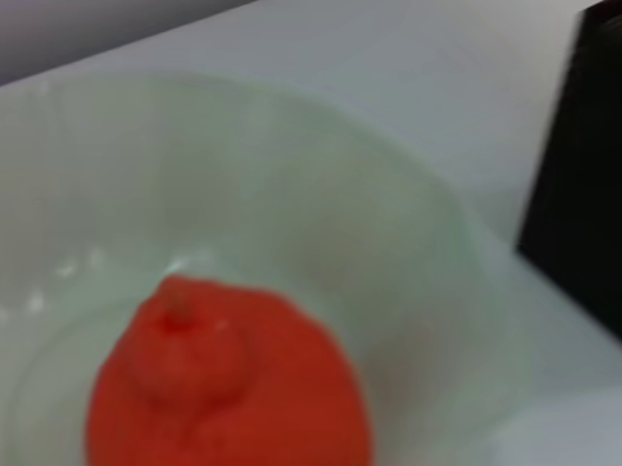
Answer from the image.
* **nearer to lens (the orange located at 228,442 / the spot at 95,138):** the orange located at 228,442
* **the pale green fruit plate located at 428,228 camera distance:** 305 mm
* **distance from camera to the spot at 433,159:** 393 mm
